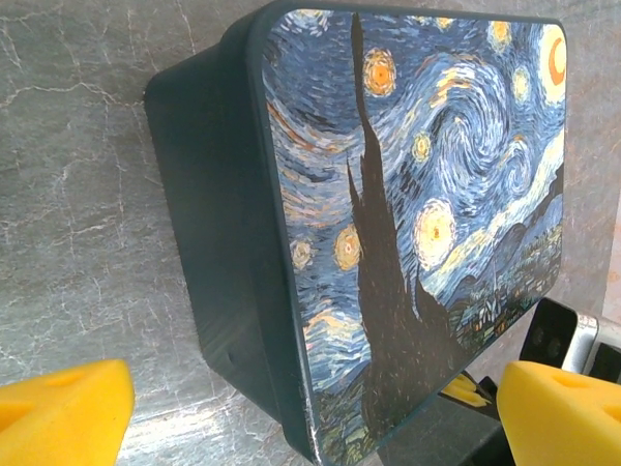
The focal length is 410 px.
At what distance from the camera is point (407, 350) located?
0.432 ft

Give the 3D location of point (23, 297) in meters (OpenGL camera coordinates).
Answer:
(-0.089, -0.020, -0.126)

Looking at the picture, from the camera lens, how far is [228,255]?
0.393 ft

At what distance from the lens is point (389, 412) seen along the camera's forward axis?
13.0 cm

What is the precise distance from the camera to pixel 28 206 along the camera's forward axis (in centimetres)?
12.4

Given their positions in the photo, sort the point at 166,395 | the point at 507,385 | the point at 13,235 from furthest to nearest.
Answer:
the point at 166,395 > the point at 13,235 > the point at 507,385

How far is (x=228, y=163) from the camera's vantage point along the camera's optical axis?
103 millimetres

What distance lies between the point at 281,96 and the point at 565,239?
435 mm

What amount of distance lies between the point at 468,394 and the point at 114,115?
19.5 cm

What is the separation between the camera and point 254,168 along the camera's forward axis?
92 millimetres

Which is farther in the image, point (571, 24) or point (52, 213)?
point (571, 24)

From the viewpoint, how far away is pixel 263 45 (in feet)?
0.276

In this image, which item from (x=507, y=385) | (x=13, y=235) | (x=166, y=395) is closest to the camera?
(x=507, y=385)

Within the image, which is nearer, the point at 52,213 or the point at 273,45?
the point at 273,45

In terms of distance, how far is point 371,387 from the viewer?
0.122m

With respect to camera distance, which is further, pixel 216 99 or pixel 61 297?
pixel 61 297

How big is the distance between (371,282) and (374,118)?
45 millimetres

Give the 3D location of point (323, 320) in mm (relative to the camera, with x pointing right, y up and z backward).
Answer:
(3, -23, -106)

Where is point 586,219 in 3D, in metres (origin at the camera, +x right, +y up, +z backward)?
(0.313, 0.016, -0.458)

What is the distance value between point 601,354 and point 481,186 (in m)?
0.102

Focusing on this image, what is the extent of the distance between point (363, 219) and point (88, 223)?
0.092 meters

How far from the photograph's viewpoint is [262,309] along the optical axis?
10.8 centimetres

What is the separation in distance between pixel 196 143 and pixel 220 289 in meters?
0.047
